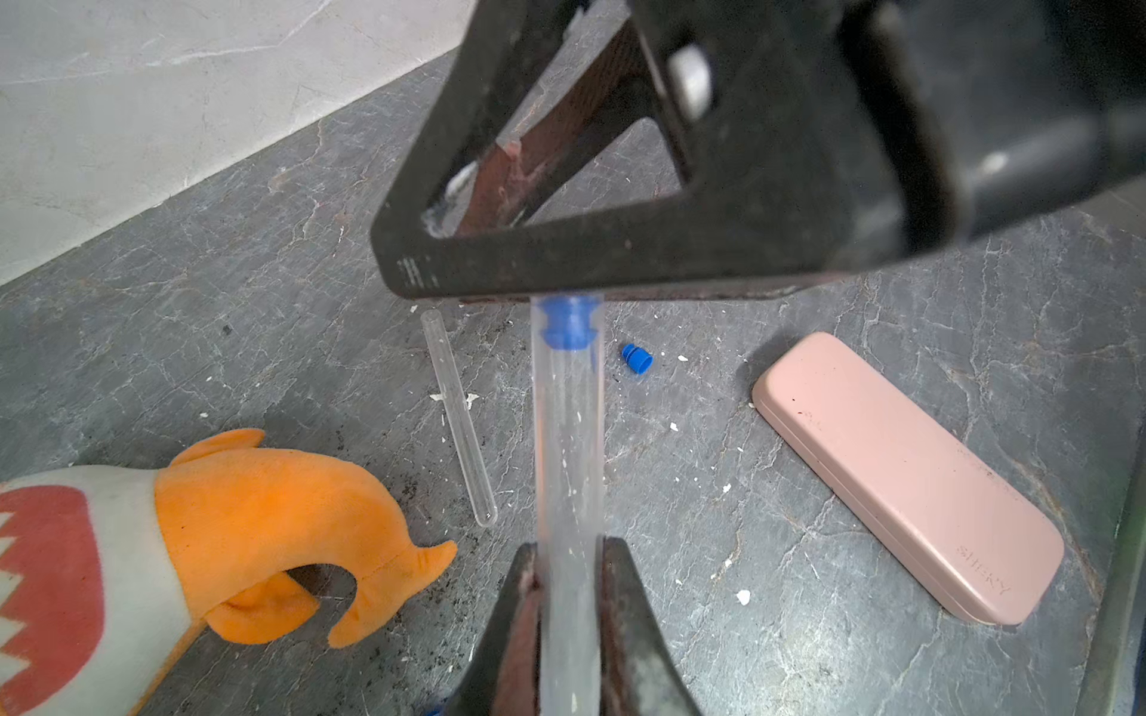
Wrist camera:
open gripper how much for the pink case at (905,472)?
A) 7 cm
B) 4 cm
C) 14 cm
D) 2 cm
A)

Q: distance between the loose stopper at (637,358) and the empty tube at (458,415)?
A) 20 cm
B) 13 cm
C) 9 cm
B)

